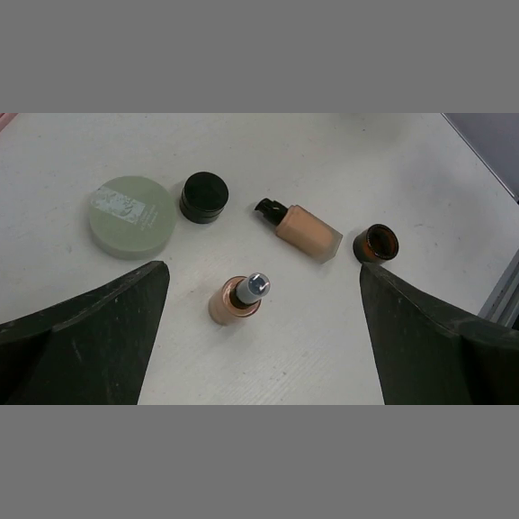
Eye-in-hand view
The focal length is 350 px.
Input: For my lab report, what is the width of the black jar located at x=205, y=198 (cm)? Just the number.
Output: 4.4
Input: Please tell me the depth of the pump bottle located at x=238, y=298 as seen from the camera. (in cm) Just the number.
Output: 29.0
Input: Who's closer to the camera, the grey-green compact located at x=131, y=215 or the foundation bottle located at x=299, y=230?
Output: grey-green compact
